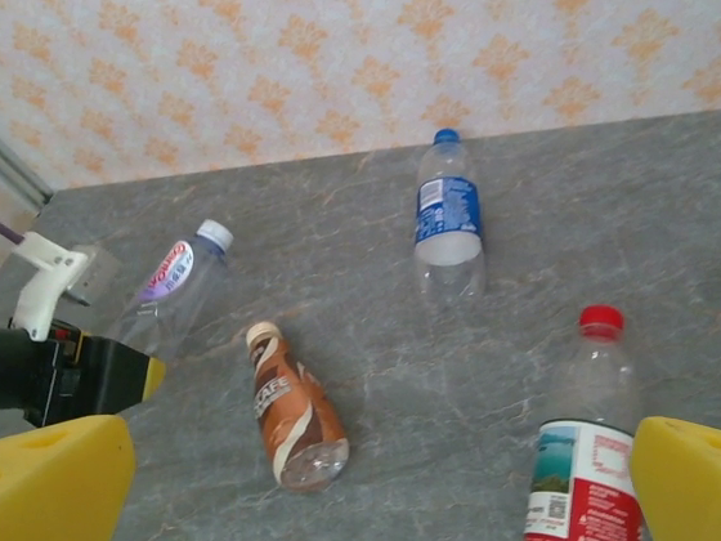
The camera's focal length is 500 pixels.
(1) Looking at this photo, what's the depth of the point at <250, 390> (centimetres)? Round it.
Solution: 49cm.
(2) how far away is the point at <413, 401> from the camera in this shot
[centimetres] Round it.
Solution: 43cm.
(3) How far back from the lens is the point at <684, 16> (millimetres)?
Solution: 459mm.
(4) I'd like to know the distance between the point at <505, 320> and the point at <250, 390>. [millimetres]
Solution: 248mm.
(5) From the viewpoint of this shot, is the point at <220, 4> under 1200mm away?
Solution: Yes.
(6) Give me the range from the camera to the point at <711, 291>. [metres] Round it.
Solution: 0.41m.
